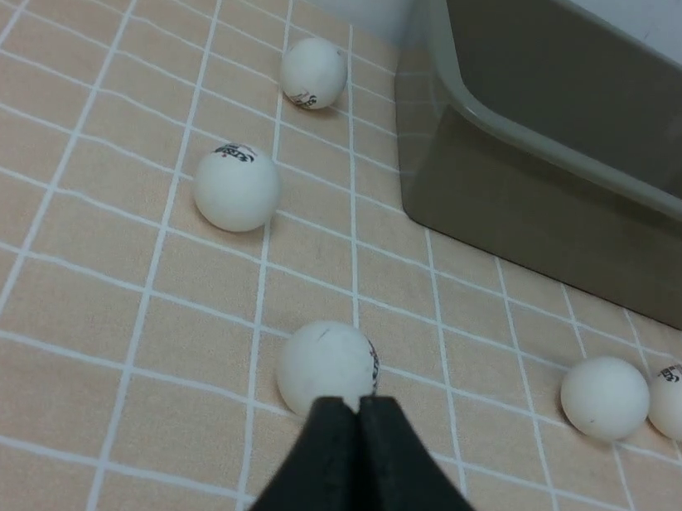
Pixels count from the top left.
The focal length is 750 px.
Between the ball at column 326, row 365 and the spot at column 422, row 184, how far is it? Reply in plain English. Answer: Going straight from the spot at column 422, row 184 to the ball at column 326, row 365 covers 0.159 metres.
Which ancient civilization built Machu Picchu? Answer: Machu Picchu was built by the Inca, in the 15th century.
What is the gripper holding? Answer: Nothing, it seems
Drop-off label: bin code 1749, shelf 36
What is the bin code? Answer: 1749
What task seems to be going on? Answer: The robot seems to be picking up white balls, perhaps to put them in the bin.
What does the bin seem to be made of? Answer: It seems to be made of plastic.
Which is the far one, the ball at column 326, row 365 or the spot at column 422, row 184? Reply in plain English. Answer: Of the pair the ball at column 326, row 365 and the spot at column 422, row 184, the one farther out is the spot at column 422, row 184.
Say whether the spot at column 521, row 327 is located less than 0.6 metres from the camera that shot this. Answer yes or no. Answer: Yes
